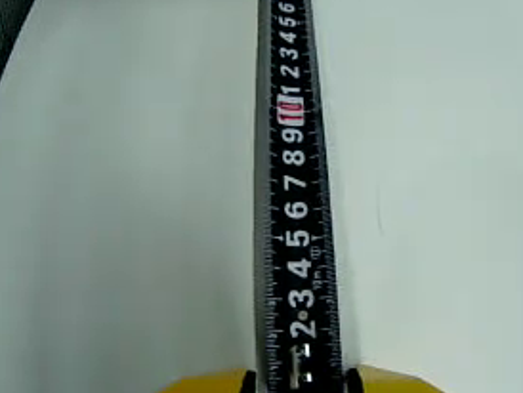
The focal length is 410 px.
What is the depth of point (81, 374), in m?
0.126
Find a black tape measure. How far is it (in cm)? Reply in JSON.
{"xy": [304, 369], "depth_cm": 11.4}
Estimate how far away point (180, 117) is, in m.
0.167
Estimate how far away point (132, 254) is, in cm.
14.4
